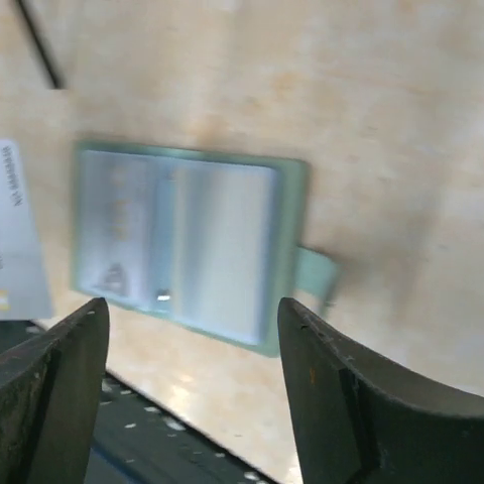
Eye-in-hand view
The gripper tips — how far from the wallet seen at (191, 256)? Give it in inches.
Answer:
4.3 in.
